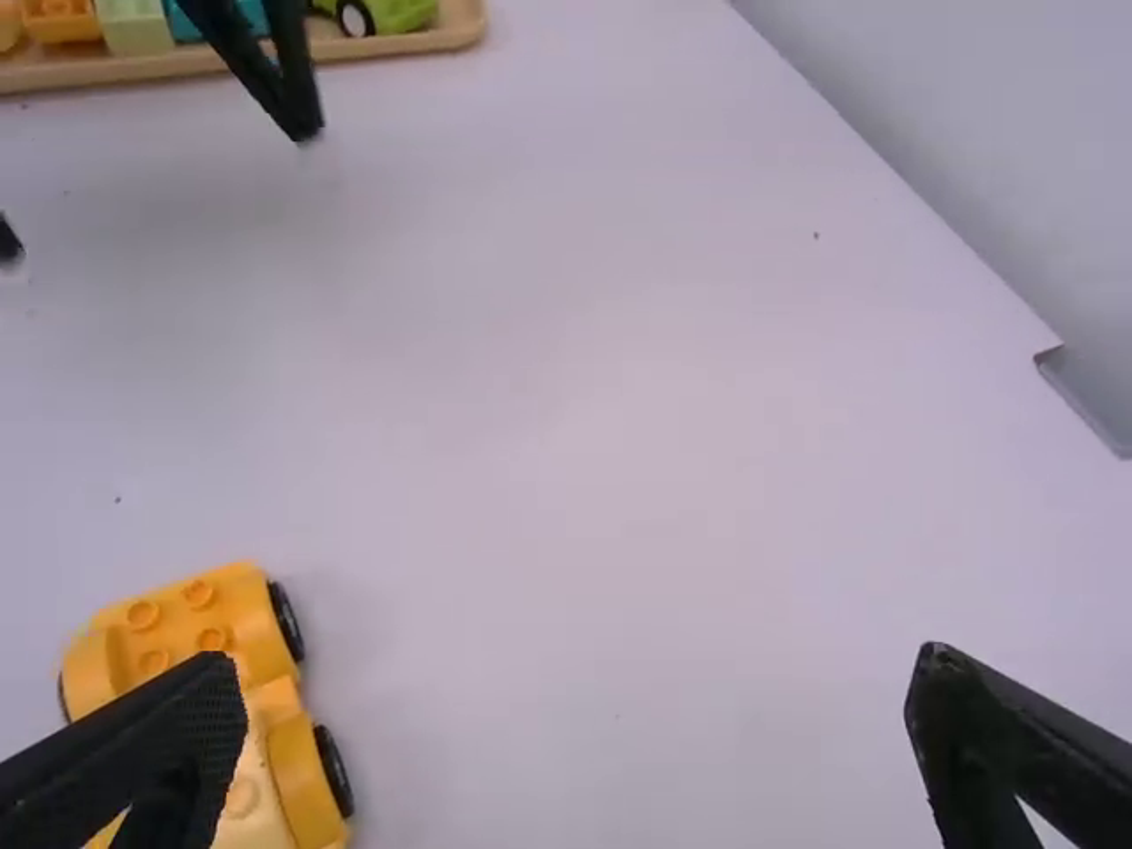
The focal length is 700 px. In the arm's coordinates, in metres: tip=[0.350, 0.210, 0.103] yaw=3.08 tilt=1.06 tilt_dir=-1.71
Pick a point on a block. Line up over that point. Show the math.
Block: at (135, 30)
Spot straight below the gripper: (508, 807)
Error right in the image ≈ -0.214 m
Error up in the image ≈ 0.352 m
Image right, in the arm's axes = (cos(yaw), sin(yaw)) = (cos(3.08), sin(3.08)) = (-0.998, 0.062)
Image up, in the arm's axes = (-sin(yaw), cos(yaw)) = (-0.062, -0.998)
Move = error right × image right + error up × image up = -0.214 × (-0.998, 0.062) + 0.352 × (-0.062, -0.998) = (0.192, -0.365) m
Target = tip + move = (0.350, 0.210) + (0.192, -0.365) = (0.542, -0.155) m
Distance to move = √(0.192² + (-0.365)²) = 0.412 m
Lined up to begin with (within 0.02 m)? 0.412 ≥ 0.02, so no
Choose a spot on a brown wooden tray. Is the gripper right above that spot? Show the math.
Brown wooden tray: at (32, 66)
Spot straight below the gripper: (508, 807)
Error right in the image ≈ -0.255 m
Error up in the image ≈ 0.323 m
Image right, in the arm's axes = (cos(yaw), sin(yaw)) = (cos(3.08), sin(3.08)) = (-0.998, 0.062)
Image up, in the arm's axes = (-sin(yaw), cos(yaw)) = (-0.062, -0.998)
Move = error right × image right + error up × image up = -0.255 × (-0.998, 0.062) + 0.323 × (-0.062, -0.998) = (0.234, -0.338) m
Target = tip + move = (0.350, 0.210) + (0.234, -0.338) = (0.584, -0.128) m
Distance to move = √(0.234² + (-0.338)²) = 0.411 m
Lined up (within 0.02 m)? 0.411 ≥ 0.02, so no
